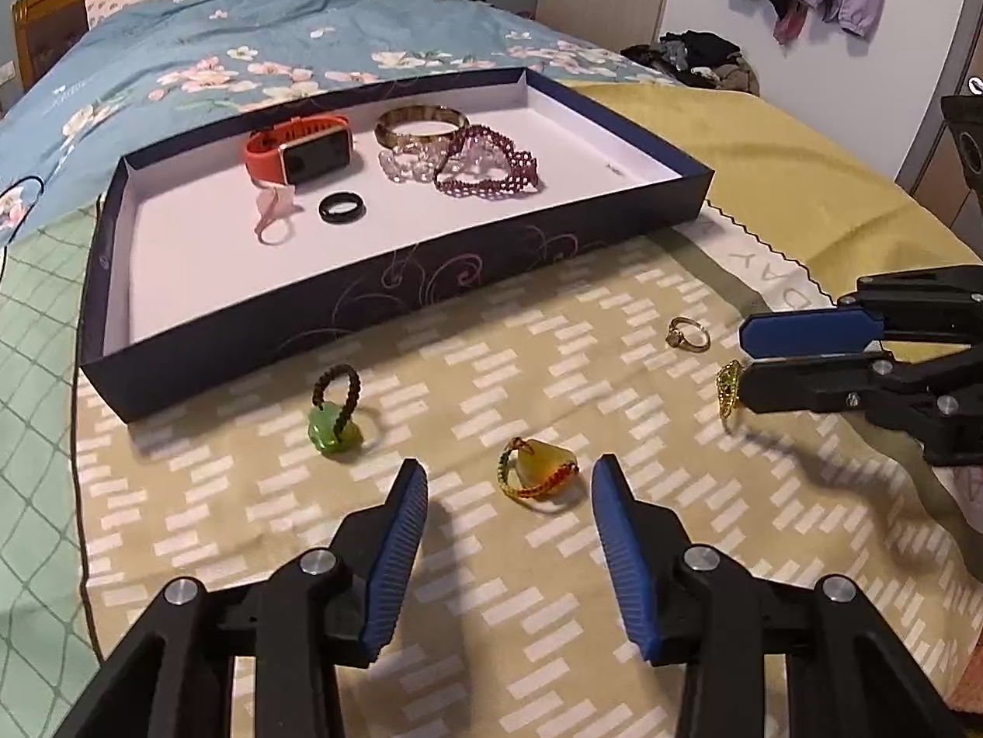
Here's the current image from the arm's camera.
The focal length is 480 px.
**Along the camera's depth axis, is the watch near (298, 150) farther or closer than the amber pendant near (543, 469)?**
farther

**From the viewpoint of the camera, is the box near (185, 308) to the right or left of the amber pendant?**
left

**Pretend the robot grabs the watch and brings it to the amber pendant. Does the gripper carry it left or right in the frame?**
right

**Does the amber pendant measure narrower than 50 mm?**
yes

